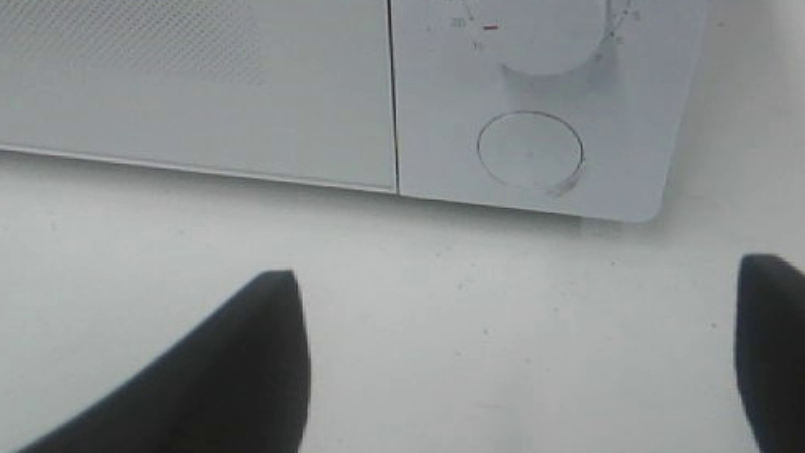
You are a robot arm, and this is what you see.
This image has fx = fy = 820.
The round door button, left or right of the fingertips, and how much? Right by 1.1 cm.
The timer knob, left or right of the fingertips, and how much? Right by 1.2 cm.
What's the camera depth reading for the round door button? 27.3 cm.
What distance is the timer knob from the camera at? 21.9 cm.
